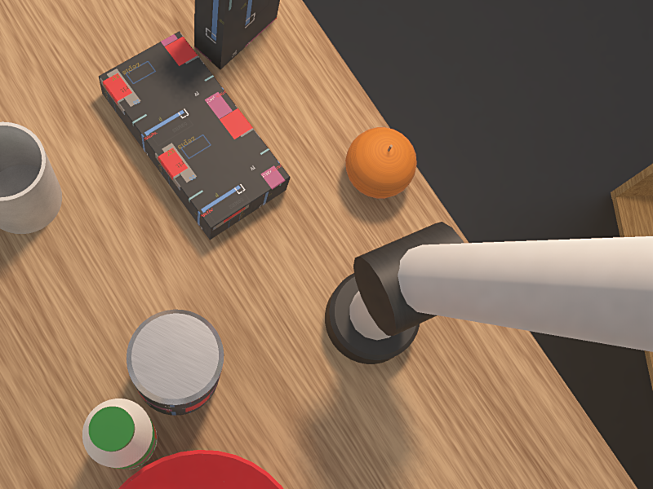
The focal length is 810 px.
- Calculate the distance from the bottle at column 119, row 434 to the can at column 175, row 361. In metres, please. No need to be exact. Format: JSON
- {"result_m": 0.08}
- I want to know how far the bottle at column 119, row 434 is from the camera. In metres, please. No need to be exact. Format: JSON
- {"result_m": 0.55}
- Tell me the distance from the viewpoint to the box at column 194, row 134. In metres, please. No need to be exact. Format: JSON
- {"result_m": 0.75}
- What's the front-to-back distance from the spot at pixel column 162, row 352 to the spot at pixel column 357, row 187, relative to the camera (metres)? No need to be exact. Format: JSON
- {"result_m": 0.16}
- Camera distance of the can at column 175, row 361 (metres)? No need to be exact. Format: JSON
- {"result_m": 0.62}
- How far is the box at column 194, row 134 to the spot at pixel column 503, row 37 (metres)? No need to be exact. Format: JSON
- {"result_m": 1.39}
